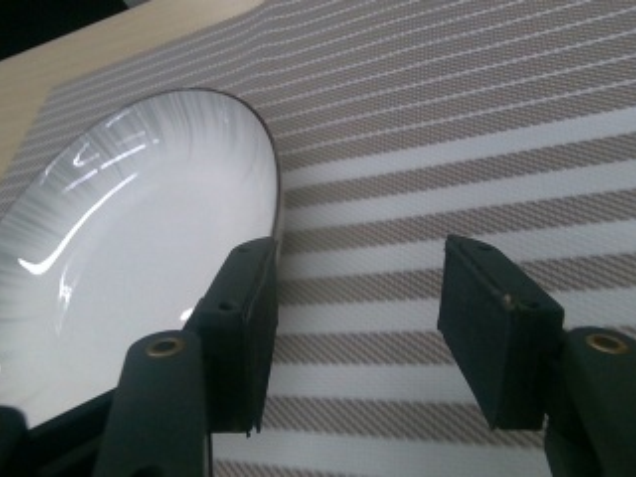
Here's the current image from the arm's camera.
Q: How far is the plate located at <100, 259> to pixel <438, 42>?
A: roughly 8.2 in
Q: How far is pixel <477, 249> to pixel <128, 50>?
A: roughly 14.3 in
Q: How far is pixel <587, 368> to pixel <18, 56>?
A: roughly 23.0 in
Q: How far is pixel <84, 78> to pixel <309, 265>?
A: roughly 12.1 in
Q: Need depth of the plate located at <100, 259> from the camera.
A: That's 9.3 in.
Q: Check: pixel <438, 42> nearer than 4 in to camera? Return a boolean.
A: false
